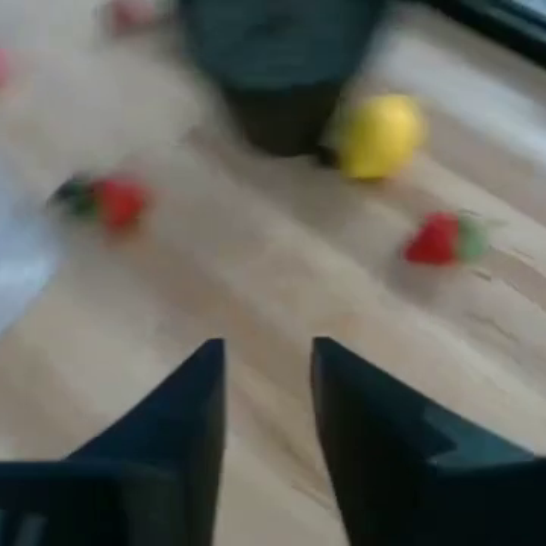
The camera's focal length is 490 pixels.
Which side would I find the yellow lemon at x=381, y=137 on relative to my fingers, left or right?
=> right
would 310 mm of forward travel leave the gripper short of the red strawberry at x=428, y=251
=> no
hmm, the red strawberry at x=428, y=251... left of my hand or right?
=> right
Advance the TCP 90 mm along its approach direction: would it remain short of the yellow lemon at x=381, y=137?
=> yes
Looking at the wrist camera feed, what's the up/down separation between the yellow lemon at x=381, y=137 and the gripper's pointing line, in mm?
=> up 30 mm
